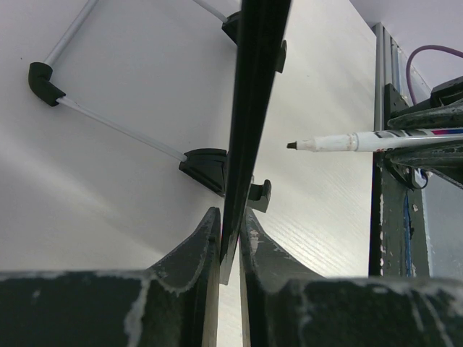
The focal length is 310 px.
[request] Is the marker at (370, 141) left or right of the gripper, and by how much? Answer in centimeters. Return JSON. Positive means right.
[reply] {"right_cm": 6.9}
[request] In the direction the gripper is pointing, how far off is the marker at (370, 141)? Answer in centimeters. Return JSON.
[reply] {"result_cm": 2.8}
